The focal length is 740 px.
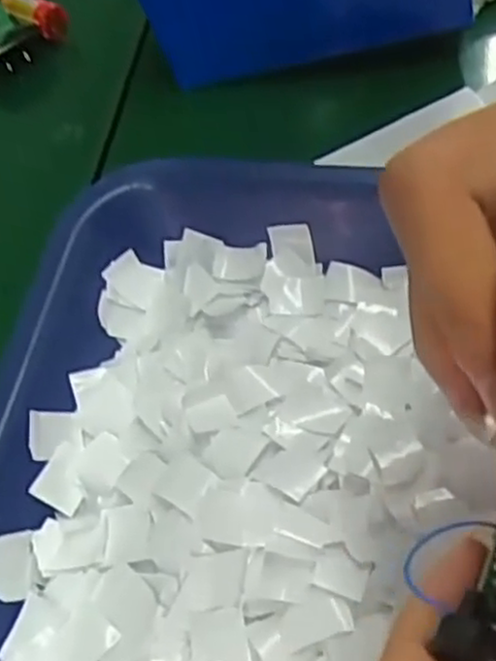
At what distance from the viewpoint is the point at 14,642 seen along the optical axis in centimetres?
21.2

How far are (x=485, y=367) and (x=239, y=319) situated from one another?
0.463 ft

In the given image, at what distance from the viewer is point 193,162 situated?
10.75 inches

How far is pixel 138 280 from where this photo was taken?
0.276 meters

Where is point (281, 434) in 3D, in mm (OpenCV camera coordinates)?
(10, 33, 235)

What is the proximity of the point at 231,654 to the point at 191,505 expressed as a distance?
44 millimetres

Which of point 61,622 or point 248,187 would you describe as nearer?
point 61,622

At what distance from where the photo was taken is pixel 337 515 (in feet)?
0.694

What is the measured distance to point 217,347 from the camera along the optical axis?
26.1 cm

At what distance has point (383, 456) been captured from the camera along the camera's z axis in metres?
0.219

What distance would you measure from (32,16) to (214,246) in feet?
0.558

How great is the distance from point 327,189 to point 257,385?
73mm

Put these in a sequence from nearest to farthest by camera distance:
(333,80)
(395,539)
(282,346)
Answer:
(395,539)
(282,346)
(333,80)

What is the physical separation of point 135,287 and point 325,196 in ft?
0.246

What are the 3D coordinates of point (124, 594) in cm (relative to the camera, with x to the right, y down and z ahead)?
(-3.5, 7.6, 21.3)

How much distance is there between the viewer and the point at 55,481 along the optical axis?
23.4cm

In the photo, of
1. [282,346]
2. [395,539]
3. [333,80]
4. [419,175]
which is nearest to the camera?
[419,175]

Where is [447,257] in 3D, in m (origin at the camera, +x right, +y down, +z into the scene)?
(0.037, -0.013, 0.135)

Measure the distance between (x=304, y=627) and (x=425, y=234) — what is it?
11.5cm

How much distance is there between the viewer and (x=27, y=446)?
231mm

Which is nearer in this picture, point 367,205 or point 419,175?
point 419,175

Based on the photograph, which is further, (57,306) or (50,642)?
(57,306)

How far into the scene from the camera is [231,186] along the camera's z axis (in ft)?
0.889
